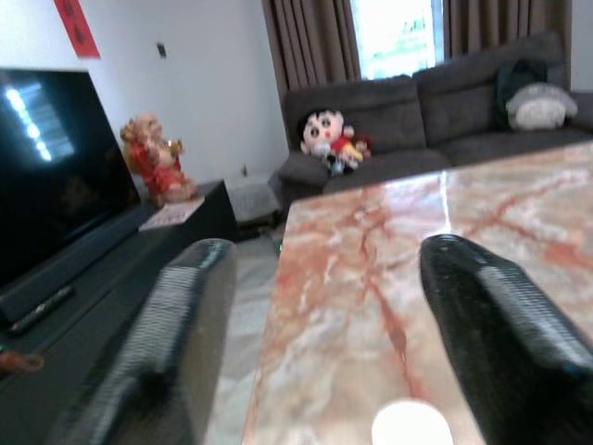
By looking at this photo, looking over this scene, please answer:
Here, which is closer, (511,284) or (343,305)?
(511,284)

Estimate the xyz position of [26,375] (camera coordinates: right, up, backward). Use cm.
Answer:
(-57.5, -33.3, -78.2)

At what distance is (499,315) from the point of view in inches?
2.54

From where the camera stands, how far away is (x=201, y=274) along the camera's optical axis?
7.3 centimetres

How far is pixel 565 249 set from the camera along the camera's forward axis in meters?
0.464

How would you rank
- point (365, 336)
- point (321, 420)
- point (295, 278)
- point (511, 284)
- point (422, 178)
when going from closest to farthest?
point (511, 284), point (321, 420), point (365, 336), point (295, 278), point (422, 178)

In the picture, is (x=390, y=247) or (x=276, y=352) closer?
(x=276, y=352)

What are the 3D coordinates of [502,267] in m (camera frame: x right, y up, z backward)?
(0.039, -0.009, -0.072)

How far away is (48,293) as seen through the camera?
1.024 meters

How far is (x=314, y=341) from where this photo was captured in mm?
414

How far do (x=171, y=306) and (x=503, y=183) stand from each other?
0.771 metres

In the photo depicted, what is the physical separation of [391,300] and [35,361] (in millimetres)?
781

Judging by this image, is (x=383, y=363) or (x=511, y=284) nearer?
(x=511, y=284)

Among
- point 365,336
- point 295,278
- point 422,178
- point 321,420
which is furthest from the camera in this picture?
point 422,178

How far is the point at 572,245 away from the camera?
470 mm

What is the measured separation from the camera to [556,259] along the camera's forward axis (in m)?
0.451

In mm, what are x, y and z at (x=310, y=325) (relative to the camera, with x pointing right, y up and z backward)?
(14, -127, -441)

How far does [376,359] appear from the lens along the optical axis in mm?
368

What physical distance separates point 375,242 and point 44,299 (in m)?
0.931

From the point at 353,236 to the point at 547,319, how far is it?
1.893ft

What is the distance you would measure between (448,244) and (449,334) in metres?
0.022

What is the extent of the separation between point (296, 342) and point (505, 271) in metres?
0.374

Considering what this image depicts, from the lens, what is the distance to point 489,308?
67mm
